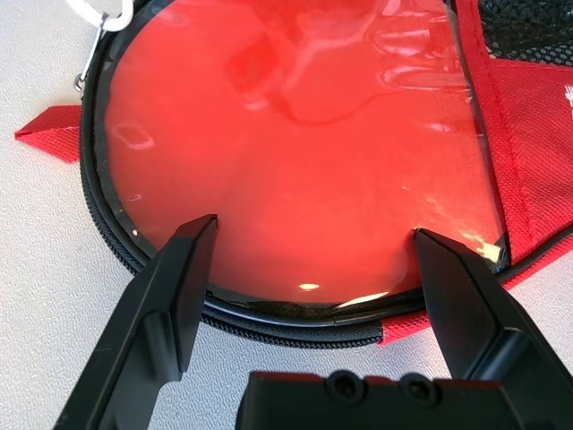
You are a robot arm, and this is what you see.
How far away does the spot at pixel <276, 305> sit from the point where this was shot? Maybe 12.1cm.
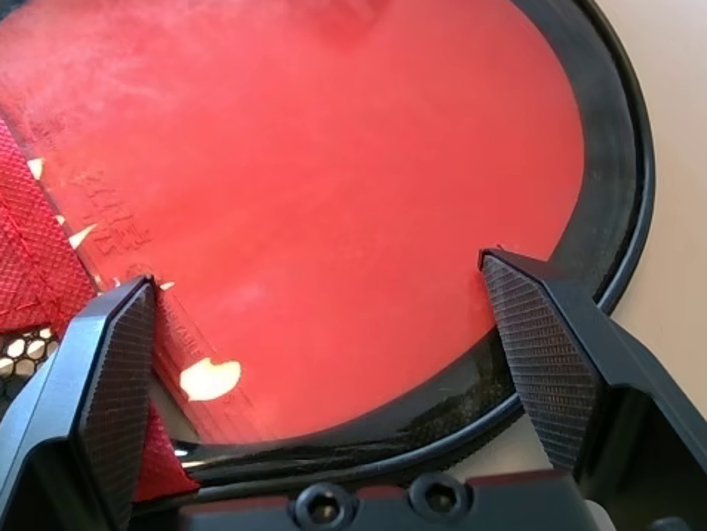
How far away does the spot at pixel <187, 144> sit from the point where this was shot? Maybe 13.7cm.
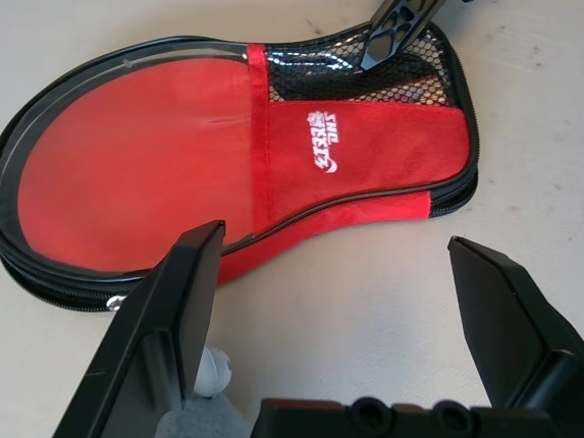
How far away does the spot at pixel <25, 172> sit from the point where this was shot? Maybe 23.0cm.
